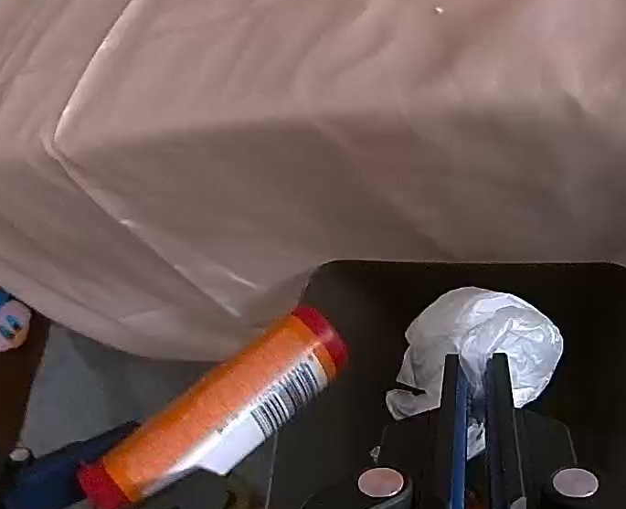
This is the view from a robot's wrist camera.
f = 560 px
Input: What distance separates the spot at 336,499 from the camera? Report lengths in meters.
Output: That's 0.077 metres.
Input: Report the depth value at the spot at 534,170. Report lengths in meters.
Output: About 0.164 metres from the camera.
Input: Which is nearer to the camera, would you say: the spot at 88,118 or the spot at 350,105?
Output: The spot at 350,105 sits closer.
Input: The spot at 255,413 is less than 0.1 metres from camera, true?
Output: no
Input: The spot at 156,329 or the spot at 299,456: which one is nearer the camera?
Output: The spot at 299,456 is the nearer one.
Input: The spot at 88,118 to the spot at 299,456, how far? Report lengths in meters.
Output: Just about 0.206 metres.
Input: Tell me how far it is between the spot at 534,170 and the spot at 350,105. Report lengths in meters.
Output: Somewhere around 0.062 metres.
